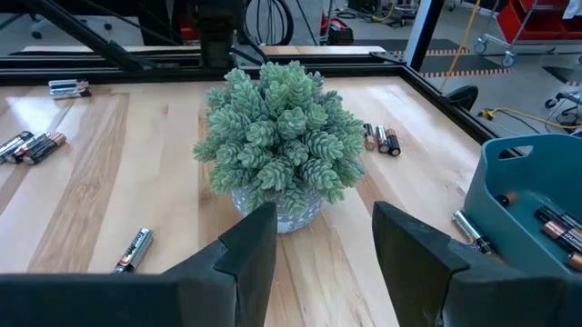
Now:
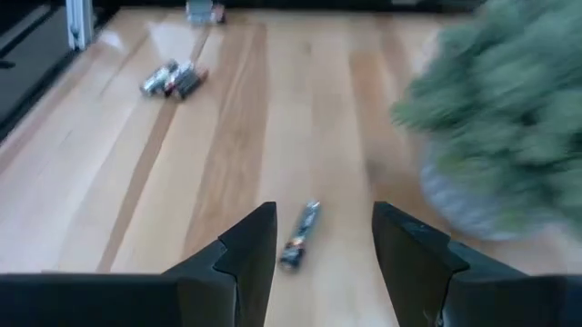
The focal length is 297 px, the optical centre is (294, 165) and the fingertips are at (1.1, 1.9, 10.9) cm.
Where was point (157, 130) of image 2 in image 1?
[5, 191]
